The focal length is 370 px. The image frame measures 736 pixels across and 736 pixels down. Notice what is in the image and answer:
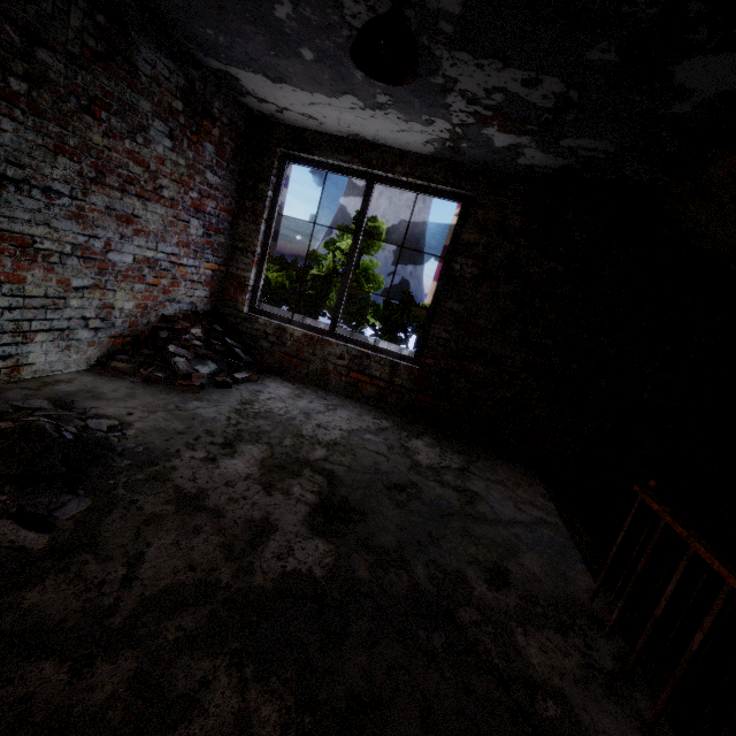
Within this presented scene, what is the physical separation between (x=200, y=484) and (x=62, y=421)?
1.18 metres

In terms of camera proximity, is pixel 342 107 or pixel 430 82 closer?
pixel 430 82

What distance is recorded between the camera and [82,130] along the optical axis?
2920mm

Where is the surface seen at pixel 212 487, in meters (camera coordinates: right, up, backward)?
(-1.02, -0.78, -2.41)

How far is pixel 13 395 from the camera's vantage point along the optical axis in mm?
2805

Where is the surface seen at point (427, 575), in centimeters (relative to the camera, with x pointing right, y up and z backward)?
(35, -123, -218)

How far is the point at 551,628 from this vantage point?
2049mm

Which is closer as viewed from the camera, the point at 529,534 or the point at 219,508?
the point at 219,508

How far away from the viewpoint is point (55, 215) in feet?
9.61

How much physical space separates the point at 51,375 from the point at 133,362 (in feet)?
2.21

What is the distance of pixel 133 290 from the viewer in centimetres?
386

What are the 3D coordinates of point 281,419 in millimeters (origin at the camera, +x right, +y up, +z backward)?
(-889, -524, -3768)

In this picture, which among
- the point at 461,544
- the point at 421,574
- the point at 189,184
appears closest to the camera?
the point at 421,574

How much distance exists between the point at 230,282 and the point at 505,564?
15.5 ft

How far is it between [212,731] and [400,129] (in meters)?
4.73

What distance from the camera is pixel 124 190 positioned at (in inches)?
134

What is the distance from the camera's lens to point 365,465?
10.9 ft

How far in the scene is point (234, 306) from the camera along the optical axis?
5266 millimetres

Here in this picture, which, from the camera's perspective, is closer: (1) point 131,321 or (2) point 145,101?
(2) point 145,101

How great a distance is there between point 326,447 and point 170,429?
131 cm

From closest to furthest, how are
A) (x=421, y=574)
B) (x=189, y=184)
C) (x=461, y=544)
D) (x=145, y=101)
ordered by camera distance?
(x=421, y=574) < (x=461, y=544) < (x=145, y=101) < (x=189, y=184)

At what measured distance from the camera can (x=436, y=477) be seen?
11.4 feet

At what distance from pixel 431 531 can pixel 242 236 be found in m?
4.45
